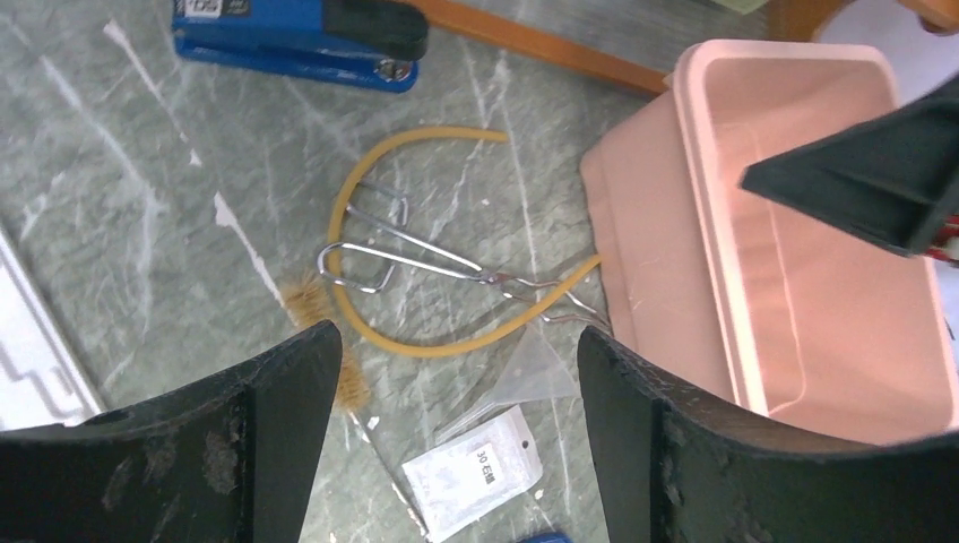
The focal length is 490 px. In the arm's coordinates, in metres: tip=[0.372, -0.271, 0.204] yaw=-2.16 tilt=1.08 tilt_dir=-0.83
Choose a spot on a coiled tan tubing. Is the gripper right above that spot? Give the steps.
Coiled tan tubing: at (426, 351)
Going straight down, the gripper lands at: (352, 338)
Gap right in the image: about 0.049 m
Gap up in the image: about -0.008 m
Image right, in the arm's axes = (cos(yaw), sin(yaw)) = (cos(-2.16), sin(-2.16)) = (-0.556, -0.831)
Image up, in the arm's axes = (-sin(yaw), cos(yaw)) = (0.831, -0.556)
Move = gap right * image right + gap up * image up = 0.049 * (-0.556, -0.831) + (-0.008) * (0.831, -0.556) = (-0.034, -0.036) m
New position = tip + move = (0.372, -0.271) + (-0.034, -0.036) = (0.338, -0.307) m
Length of the move = sqrt((-0.034)^2 + (-0.036)^2) = 0.050 m
Lined up (within 0.02 m)? 0.050 >= 0.02, so no
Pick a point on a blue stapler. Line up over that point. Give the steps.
Blue stapler: at (300, 40)
Going straight down, the gripper lands at: (352, 338)
Gap right in the image: about -0.047 m
Gap up in the image: about 0.175 m
Image right, in the arm's axes = (cos(yaw), sin(yaw)) = (cos(-2.16), sin(-2.16)) = (-0.556, -0.831)
Image up, in the arm's axes = (-sin(yaw), cos(yaw)) = (0.831, -0.556)
Move = gap right * image right + gap up * image up = -0.047 * (-0.556, -0.831) + 0.175 * (0.831, -0.556) = (0.172, -0.058) m
New position = tip + move = (0.372, -0.271) + (0.172, -0.058) = (0.544, -0.329) m
Length of the move = sqrt(0.172^2 + (-0.058)^2) = 0.182 m
Lined up to begin with (within 0.02 m)? 0.182 >= 0.02, so no
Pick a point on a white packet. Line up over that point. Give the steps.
White packet: at (473, 473)
Going straight down, the gripper lands at: (352, 338)
Gap right in the image: about 0.088 m
Gap up in the image: about -0.094 m
Image right, in the arm's axes = (cos(yaw), sin(yaw)) = (cos(-2.16), sin(-2.16)) = (-0.556, -0.831)
Image up, in the arm's axes = (-sin(yaw), cos(yaw)) = (0.831, -0.556)
Move = gap right * image right + gap up * image up = 0.088 * (-0.556, -0.831) + (-0.094) * (0.831, -0.556) = (-0.127, -0.021) m
New position = tip + move = (0.372, -0.271) + (-0.127, -0.021) = (0.245, -0.292) m
Length of the move = sqrt((-0.127)^2 + (-0.021)^2) = 0.129 m
Lined up to begin with (within 0.02 m)? 0.129 >= 0.02, so no
